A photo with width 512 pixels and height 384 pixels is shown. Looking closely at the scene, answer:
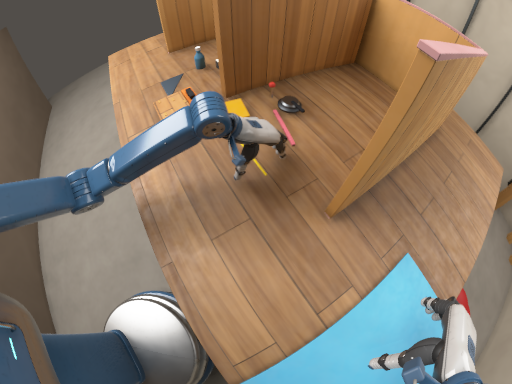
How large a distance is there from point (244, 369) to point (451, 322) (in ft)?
1.56

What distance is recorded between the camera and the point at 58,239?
1.23 meters

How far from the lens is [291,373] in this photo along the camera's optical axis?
40.8 cm

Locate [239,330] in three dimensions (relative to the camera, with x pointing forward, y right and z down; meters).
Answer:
(0.478, -0.042, 0.354)

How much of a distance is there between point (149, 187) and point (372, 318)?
798mm

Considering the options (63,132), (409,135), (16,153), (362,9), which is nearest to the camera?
(409,135)

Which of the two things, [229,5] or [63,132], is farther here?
[63,132]

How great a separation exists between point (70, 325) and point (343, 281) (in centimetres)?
175.8

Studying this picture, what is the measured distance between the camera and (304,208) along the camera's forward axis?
64.6 centimetres

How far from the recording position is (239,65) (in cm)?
78.4

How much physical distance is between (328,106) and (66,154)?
2.44 m

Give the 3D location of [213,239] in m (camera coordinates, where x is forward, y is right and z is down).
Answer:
(0.596, -0.120, 0.134)

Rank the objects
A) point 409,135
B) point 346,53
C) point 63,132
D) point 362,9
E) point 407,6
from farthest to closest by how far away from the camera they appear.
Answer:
point 63,132
point 346,53
point 362,9
point 407,6
point 409,135

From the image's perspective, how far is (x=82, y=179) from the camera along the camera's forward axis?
45.3 centimetres

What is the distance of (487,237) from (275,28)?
256.1 centimetres

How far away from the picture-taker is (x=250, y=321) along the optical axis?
0.49m

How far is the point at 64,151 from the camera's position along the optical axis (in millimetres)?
1679

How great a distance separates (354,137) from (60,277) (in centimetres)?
210.2

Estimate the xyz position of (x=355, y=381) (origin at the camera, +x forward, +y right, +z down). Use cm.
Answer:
(38.2, 26.7, 50.8)

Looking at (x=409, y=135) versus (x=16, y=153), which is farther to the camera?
(x=16, y=153)

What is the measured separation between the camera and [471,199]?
66.5cm

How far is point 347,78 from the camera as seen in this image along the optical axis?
3.350ft
